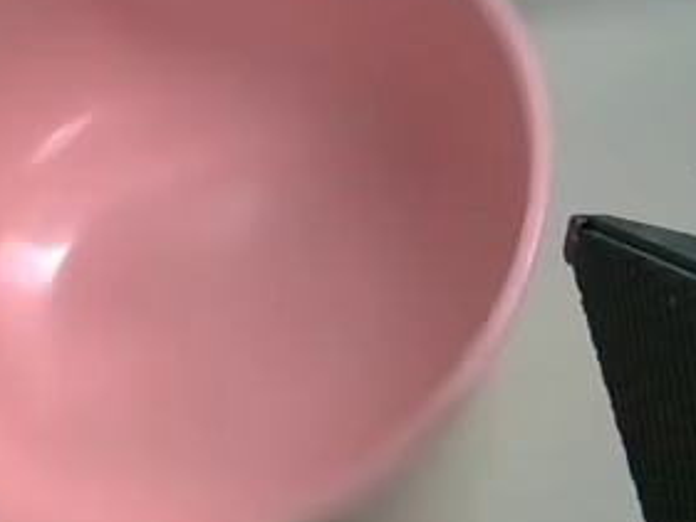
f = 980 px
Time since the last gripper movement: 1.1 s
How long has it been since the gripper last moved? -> It has been 1.1 seconds since the gripper last moved.
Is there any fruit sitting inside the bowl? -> No, the part of the bowl in view is empty.
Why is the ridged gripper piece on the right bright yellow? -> It's actually black.
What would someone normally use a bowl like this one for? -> It's normally used for holding or serving food.
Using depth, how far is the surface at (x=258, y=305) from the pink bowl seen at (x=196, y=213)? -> 2.7 centimeters
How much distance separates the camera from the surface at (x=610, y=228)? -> 10.5 centimeters
